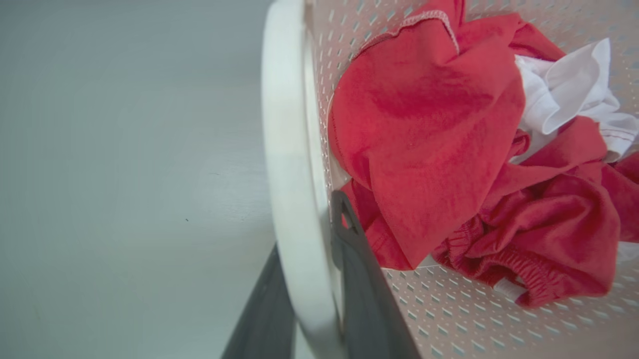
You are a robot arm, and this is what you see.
### From the camera, how far is the surface at 230,278? I need it in cm. No need to be exact.
21 cm

### Guess how far the surface at 447,153 is from the lens. I need it in cm. No need to be exact.
13 cm

### Measure the surface at 447,153 to the surface at 483,79, straight line. I need it in cm. No need to be exact.
4 cm

### 8 cm: is the surface at 418,118 farther than that from the camera? Yes or no?
Yes

### Kindly provide the distance between the surface at 147,233 and the surface at 418,118. I need it in cm. No need to be exact.
23 cm

### Which is closer: the surface at 82,331, the surface at 374,172?
The surface at 374,172

### Which is nearest the camera out of the surface at 147,233 and the surface at 483,79?
The surface at 483,79

### need distance the surface at 374,172 to the surface at 82,331
I need it in cm. No need to be exact.
28 cm

